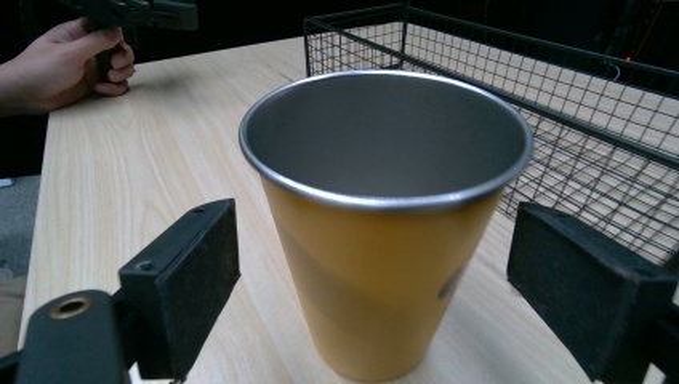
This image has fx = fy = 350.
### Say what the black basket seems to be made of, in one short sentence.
It seems to be made of metal wire.

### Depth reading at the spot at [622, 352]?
That's 6 cm.

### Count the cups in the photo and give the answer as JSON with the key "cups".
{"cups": 1}

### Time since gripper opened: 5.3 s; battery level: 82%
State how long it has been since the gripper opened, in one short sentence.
It has been 5.3 s since the gripper opened.

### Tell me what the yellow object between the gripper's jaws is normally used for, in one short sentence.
It is normally used for holding drinks.

